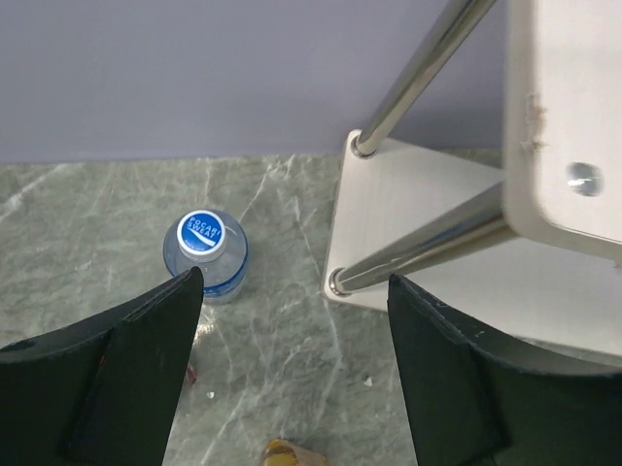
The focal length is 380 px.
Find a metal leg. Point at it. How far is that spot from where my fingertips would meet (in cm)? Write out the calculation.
Where the fingertips would meet: at (294, 280), depth ≈ 14.9 cm
Metal leg: at (461, 15), depth ≈ 24.6 cm
Forward = object depth - fingertip depth = 24.6 - 14.9 = 9.7 cm
Right of the fingertips ≈ 10.5 cm
Down from the fingertips ≈ -16.2 cm
Straight-line distance = √(forward² + right² + down²) = √(9.7² + 10.5² + (-16.2)²) = 21.6 cm
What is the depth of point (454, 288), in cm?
42.0
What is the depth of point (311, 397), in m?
0.42
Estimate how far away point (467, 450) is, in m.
0.07
